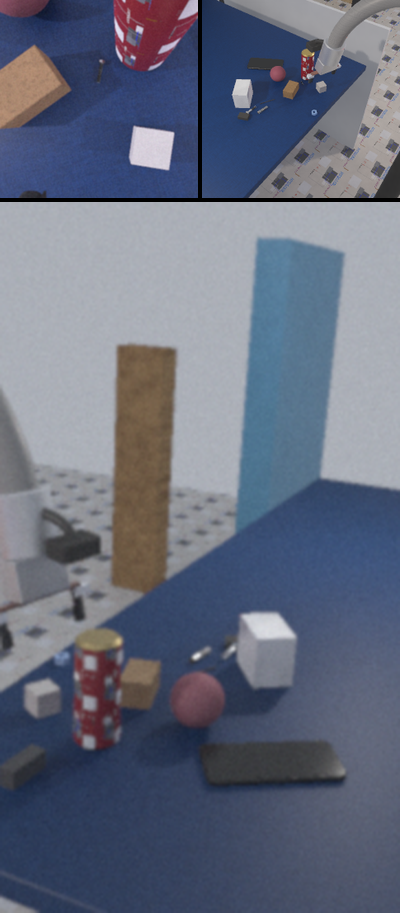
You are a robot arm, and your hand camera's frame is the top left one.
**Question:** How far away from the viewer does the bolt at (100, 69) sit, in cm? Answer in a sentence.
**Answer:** From the lens, the bolt at (100, 69) is about 20.3 cm away.

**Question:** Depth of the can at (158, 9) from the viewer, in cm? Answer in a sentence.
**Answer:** The depth of the can at (158, 9) is 9.0 cm.

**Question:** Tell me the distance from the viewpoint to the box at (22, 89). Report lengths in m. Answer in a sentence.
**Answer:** Looking through the camera, the box at (22, 89) is about 0.175 m away.

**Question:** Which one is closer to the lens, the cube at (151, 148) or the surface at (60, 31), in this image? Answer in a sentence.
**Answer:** Of the cube at (151, 148) and the surface at (60, 31), nearest the camera position is the cube at (151, 148).

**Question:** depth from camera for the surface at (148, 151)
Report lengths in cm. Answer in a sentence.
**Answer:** The surface at (148, 151) lies at roughly 16.4 cm from the camera.

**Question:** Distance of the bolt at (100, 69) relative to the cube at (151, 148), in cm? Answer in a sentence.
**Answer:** The cube at (151, 148) and the bolt at (100, 69) sit about 9.0 cm from each other.

